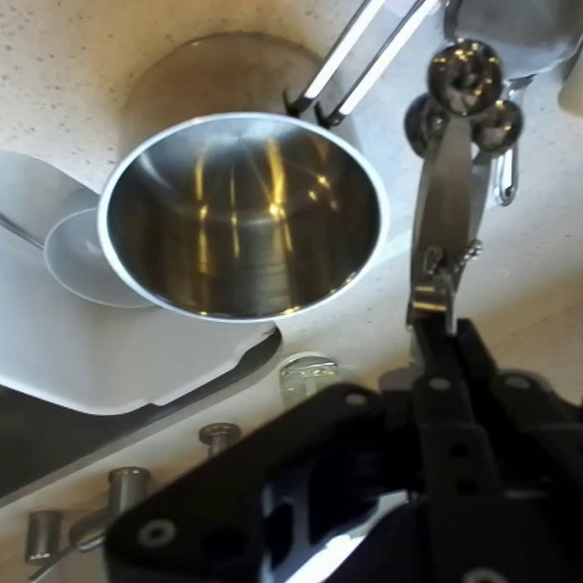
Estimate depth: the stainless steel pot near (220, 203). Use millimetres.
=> Roughly 451 mm.
